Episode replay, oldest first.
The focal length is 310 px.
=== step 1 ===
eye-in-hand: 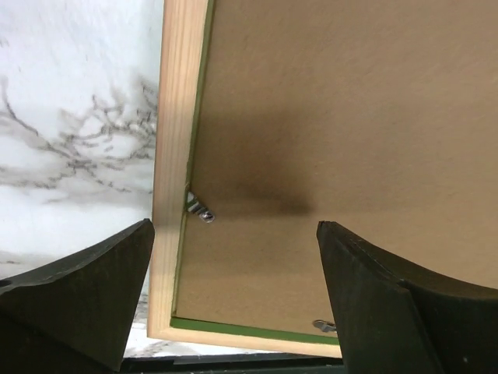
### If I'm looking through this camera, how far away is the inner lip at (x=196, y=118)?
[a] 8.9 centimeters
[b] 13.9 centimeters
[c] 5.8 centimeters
b

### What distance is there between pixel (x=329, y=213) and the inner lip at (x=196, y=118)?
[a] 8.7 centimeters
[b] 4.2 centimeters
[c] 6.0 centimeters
a

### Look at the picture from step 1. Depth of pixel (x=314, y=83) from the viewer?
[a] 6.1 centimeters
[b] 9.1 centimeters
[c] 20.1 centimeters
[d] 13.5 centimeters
d

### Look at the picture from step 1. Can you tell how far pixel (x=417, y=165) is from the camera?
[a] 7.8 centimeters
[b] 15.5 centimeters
b

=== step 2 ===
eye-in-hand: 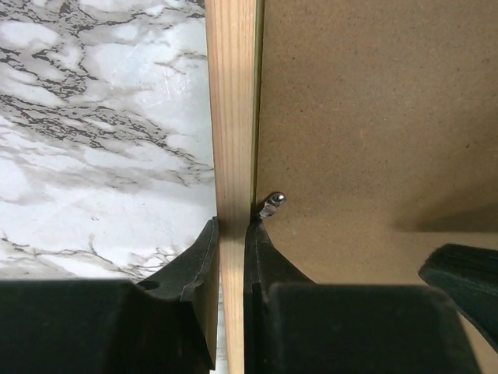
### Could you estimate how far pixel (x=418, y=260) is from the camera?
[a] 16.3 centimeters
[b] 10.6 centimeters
a

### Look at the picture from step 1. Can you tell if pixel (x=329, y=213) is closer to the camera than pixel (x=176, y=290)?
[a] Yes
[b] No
a

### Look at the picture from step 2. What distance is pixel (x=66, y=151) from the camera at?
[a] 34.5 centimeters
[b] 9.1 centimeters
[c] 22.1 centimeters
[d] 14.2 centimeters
d

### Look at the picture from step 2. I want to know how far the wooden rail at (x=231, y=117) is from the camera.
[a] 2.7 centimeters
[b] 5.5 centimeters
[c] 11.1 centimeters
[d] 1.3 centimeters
c

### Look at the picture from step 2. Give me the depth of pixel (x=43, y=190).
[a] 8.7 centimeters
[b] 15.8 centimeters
b

